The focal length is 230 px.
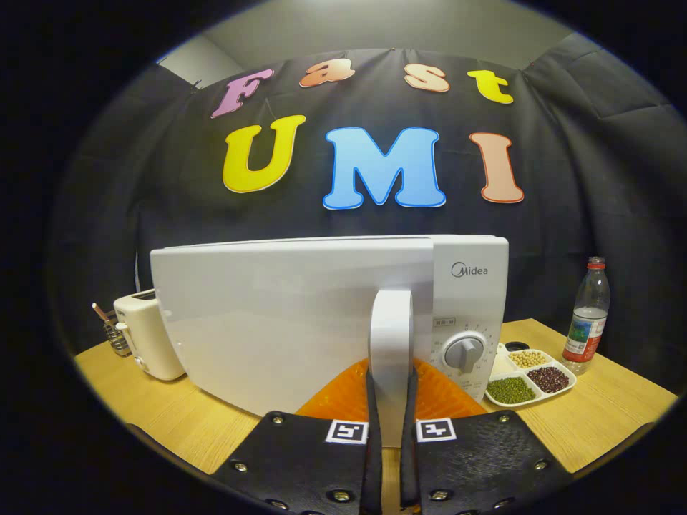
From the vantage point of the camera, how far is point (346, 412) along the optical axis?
7.8cm

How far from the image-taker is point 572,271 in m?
0.522

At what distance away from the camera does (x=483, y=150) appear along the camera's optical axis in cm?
58.3

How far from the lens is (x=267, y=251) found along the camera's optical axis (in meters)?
0.162

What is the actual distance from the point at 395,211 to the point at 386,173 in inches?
5.18

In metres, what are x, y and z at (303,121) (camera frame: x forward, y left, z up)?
(0.657, 0.160, 0.514)

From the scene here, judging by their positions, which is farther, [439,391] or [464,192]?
[464,192]

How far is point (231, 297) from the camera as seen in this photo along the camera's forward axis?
0.567ft

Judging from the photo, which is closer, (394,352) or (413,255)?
(394,352)

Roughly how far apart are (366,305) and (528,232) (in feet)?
2.313

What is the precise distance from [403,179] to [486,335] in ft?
1.840

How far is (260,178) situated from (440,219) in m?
0.561

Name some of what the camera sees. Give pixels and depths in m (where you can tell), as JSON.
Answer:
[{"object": "toaster", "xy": [145, 332]}, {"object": "wooden table", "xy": [607, 415]}, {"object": "bottle", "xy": [587, 315], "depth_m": 0.178}]

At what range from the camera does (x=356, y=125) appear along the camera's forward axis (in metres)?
0.635

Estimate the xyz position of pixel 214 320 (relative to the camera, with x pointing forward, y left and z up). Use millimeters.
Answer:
(183, 121, -61)

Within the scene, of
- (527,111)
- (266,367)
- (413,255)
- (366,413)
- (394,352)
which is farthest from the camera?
(527,111)

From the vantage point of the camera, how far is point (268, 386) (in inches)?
6.95

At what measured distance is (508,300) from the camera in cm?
56.8
